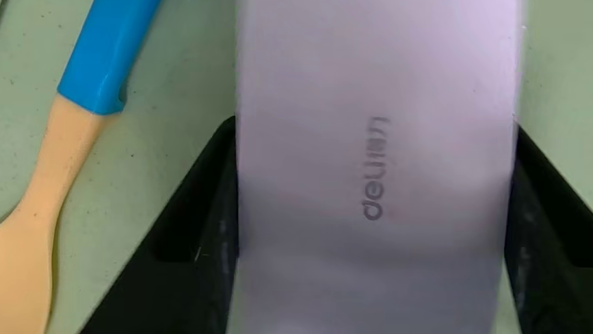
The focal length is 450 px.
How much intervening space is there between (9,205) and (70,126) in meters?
0.037

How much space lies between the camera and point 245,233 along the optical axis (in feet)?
0.347

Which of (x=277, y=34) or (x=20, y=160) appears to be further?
(x=20, y=160)

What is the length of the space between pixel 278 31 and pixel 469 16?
1.65 inches

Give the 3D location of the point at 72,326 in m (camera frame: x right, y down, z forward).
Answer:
(-0.068, 0.049, 0.142)

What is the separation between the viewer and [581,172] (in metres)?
0.122

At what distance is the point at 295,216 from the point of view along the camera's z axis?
103 mm

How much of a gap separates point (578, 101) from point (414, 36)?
0.060 m

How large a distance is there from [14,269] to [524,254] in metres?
0.140

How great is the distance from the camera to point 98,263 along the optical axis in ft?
0.455

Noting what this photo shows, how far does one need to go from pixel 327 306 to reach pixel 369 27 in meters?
0.065

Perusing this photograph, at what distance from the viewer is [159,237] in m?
0.090

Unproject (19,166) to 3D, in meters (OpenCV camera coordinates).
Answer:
(-0.082, 0.000, 0.137)

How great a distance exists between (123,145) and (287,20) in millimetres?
65

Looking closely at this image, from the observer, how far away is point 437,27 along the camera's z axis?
9.4 centimetres

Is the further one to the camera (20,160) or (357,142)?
(20,160)

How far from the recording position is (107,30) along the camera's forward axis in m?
0.113

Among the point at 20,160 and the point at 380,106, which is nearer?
the point at 380,106

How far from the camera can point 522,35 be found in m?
0.118

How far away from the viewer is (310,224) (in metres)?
0.103

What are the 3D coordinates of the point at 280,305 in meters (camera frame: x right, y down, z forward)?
(-0.003, 0.033, 0.107)
